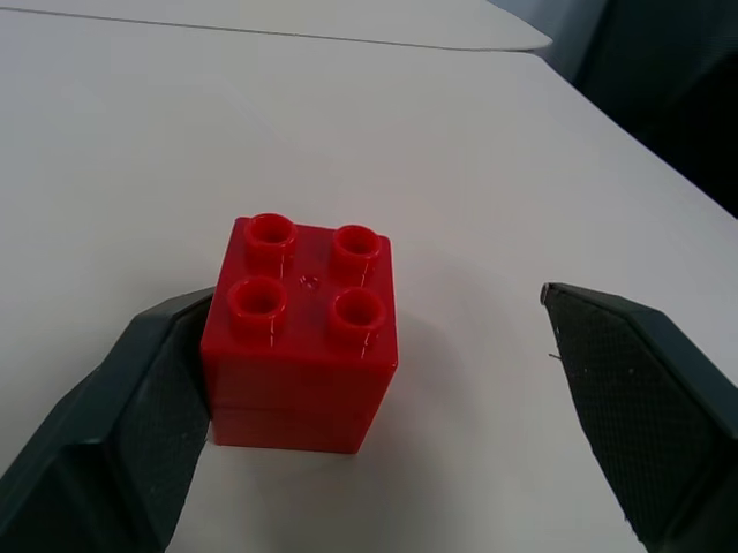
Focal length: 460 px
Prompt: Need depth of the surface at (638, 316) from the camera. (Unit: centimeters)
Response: 7.1

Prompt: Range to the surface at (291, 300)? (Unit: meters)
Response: 0.079

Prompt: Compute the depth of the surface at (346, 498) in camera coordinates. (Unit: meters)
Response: 0.093

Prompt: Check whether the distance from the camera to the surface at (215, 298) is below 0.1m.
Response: yes

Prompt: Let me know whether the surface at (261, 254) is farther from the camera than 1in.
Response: yes

